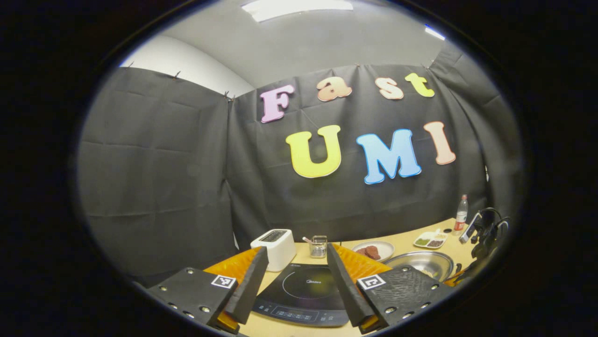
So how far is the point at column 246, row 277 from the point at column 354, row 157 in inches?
34 inches.
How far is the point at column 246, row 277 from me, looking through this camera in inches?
3 inches.
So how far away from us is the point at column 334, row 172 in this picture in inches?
34 inches.
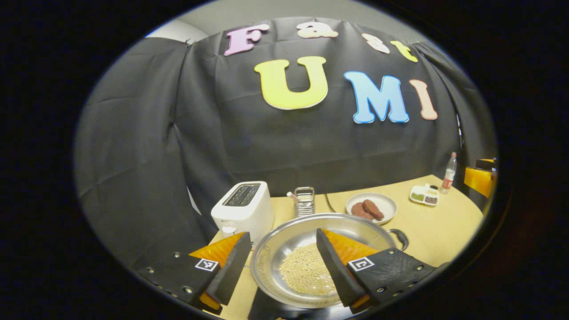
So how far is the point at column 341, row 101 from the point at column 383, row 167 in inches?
18 inches.
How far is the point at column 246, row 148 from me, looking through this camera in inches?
26 inches.
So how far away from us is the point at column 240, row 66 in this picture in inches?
21 inches.
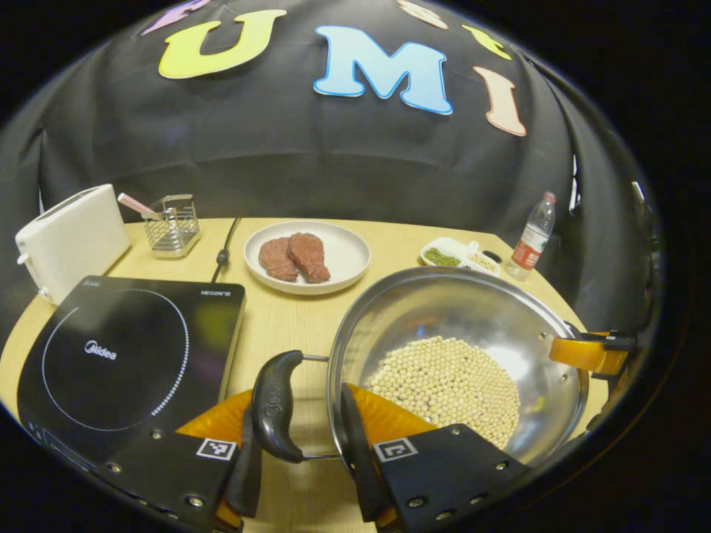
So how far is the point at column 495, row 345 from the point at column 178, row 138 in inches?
30 inches.
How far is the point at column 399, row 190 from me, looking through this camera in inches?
24 inches.
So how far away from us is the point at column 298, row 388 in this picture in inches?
8 inches.
